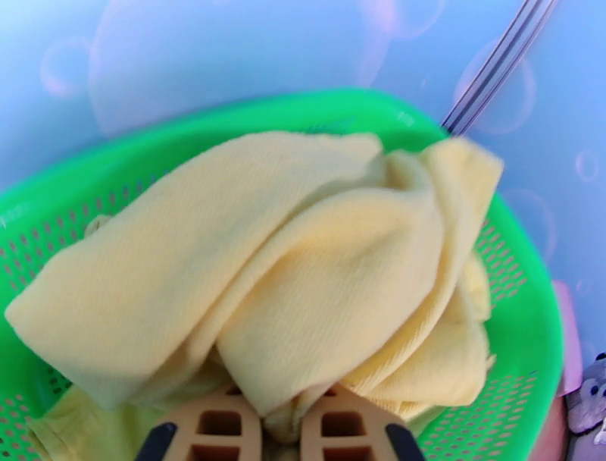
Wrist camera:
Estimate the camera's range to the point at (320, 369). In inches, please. 3
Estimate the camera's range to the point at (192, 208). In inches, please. 4
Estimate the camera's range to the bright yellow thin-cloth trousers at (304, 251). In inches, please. 3
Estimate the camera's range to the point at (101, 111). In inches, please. 8
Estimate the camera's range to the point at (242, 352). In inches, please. 3
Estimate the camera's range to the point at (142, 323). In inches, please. 3
